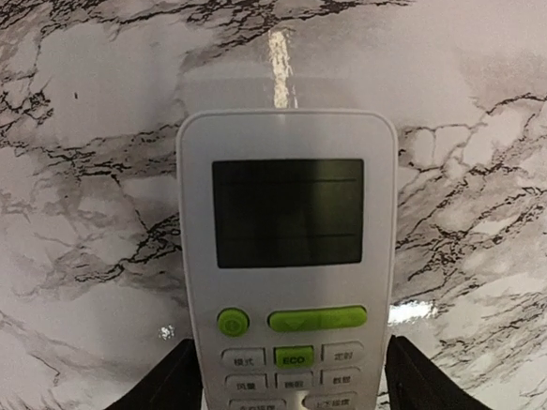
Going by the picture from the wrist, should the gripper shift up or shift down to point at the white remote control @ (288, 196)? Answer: Up.
